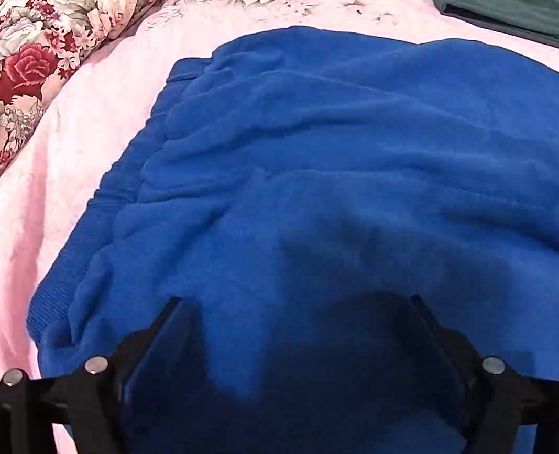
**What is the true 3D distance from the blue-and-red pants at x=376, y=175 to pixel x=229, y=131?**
Roughly 71 mm.

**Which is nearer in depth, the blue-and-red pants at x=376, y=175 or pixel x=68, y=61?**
The blue-and-red pants at x=376, y=175.

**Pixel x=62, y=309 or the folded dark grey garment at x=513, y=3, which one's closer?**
Pixel x=62, y=309.

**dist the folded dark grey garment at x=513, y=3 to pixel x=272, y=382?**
Roughly 428 mm.

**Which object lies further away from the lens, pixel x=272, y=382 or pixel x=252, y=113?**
Pixel x=252, y=113.

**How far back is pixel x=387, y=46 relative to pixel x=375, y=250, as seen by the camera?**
Roughly 70 mm.

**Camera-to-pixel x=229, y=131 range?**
Roughly 147 mm.

